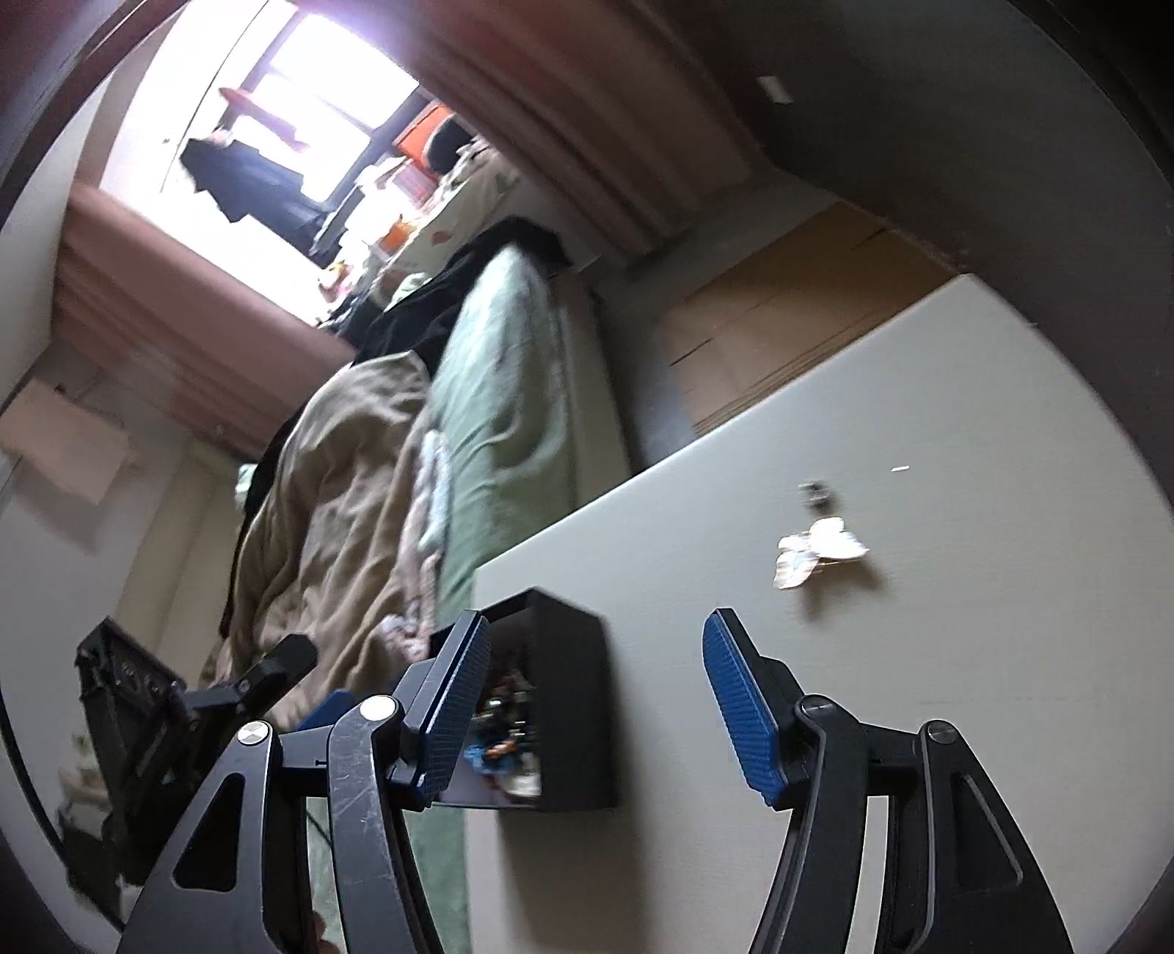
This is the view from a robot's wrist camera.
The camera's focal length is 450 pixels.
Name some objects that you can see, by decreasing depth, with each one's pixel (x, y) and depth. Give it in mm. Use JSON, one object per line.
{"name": "bed", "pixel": [524, 409], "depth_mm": 633}
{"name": "beige blanket", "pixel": [333, 555], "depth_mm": 504}
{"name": "black box", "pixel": [560, 648], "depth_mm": 221}
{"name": "butterfly hair clip", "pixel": [828, 541], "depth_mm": 188}

